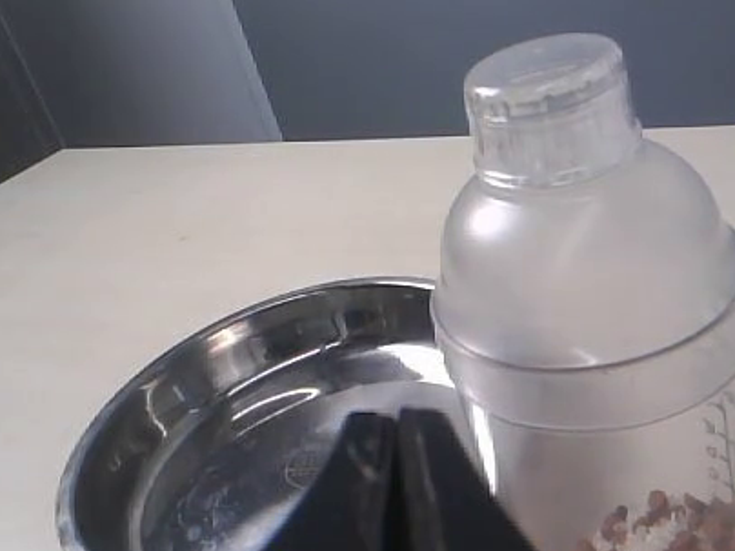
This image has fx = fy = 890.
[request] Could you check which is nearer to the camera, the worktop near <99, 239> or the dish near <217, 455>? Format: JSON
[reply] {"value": "dish"}
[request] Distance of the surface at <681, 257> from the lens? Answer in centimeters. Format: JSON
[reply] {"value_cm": 17.5}
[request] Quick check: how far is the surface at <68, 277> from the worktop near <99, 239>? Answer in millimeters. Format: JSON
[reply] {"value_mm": 54}
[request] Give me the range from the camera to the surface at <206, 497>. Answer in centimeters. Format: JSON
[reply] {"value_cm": 35.4}
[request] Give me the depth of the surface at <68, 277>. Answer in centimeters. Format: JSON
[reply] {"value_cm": 61.9}
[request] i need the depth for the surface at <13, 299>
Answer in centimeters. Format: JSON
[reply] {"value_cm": 61.4}
